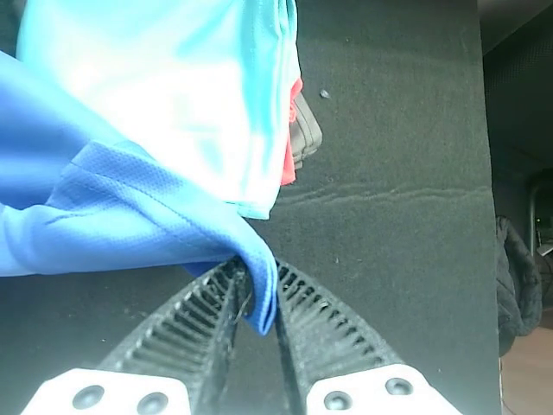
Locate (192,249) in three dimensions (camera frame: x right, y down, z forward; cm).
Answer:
(-2.8, 1.7, 13.6)

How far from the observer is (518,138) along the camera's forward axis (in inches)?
29.85

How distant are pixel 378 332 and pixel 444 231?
4.85 inches

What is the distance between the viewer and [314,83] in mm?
353

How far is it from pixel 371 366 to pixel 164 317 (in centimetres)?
5.0

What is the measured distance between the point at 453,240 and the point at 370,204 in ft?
0.345

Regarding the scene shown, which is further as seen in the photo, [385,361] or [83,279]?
[83,279]

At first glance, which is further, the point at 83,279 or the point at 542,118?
the point at 542,118

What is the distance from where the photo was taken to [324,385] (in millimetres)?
76

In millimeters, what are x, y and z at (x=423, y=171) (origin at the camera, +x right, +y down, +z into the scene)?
(151, -30, 392)

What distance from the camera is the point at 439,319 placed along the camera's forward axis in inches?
15.19

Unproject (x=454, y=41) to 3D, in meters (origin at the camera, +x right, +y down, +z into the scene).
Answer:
(0.194, -0.171, 0.421)

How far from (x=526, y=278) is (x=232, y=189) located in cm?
62.4

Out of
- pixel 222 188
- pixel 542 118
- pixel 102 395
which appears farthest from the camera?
pixel 542 118

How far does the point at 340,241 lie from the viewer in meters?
0.351

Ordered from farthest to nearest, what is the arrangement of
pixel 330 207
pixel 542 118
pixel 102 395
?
1. pixel 542 118
2. pixel 330 207
3. pixel 102 395

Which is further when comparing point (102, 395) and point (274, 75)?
point (274, 75)

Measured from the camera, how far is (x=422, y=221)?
0.387 meters

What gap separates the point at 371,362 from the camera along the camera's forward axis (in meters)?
0.086

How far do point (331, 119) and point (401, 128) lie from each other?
78 millimetres

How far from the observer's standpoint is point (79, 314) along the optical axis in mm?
270

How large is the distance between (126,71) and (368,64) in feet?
0.761

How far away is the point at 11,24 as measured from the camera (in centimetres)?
26.7
